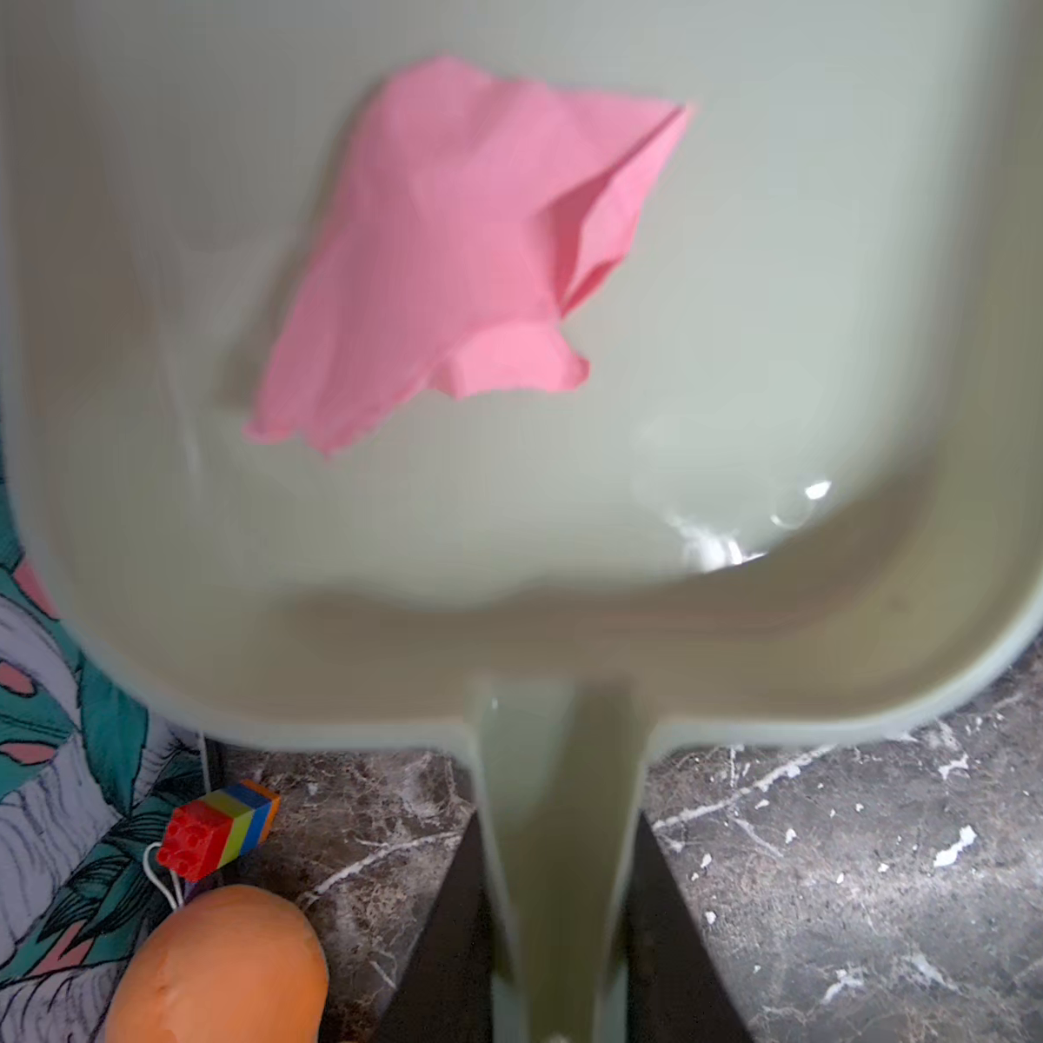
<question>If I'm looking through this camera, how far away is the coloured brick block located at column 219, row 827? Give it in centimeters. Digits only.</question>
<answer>37.9</answer>
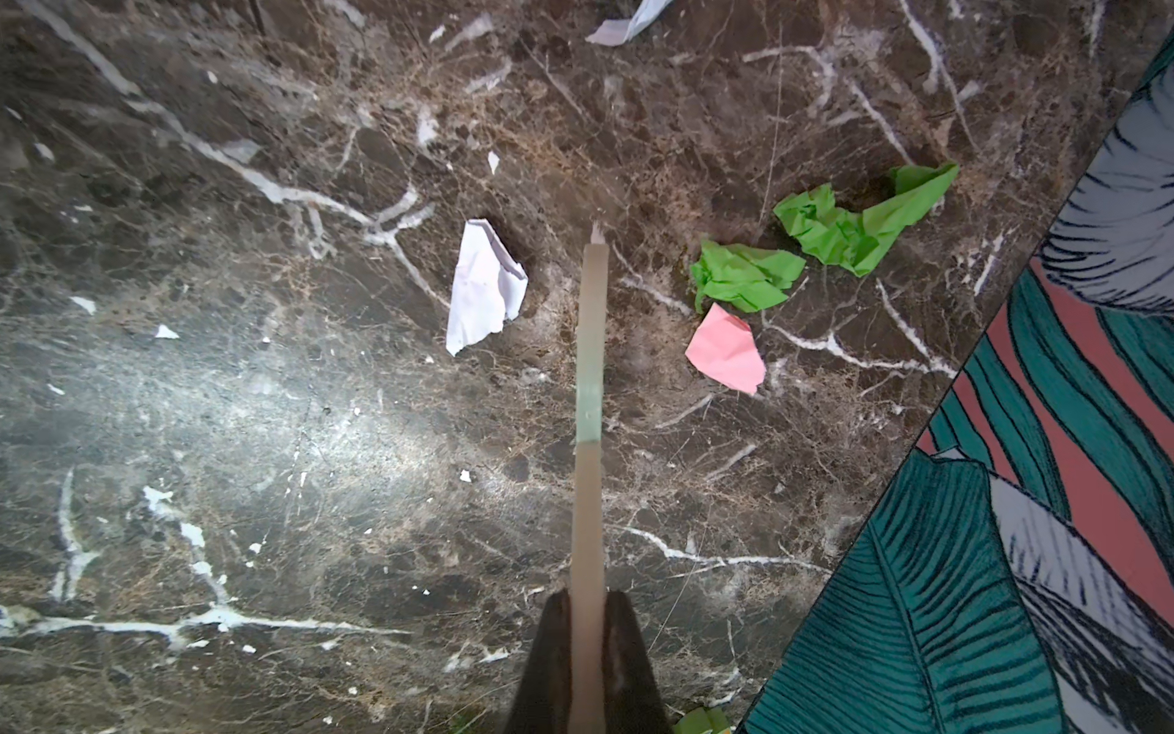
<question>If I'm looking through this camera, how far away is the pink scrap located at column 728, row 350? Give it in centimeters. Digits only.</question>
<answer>23.9</answer>
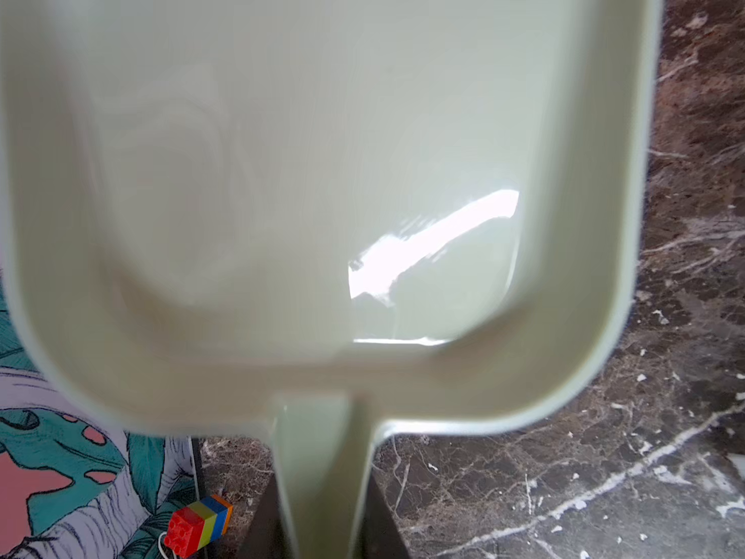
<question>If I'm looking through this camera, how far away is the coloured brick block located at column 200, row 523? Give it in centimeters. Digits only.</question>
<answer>37.7</answer>
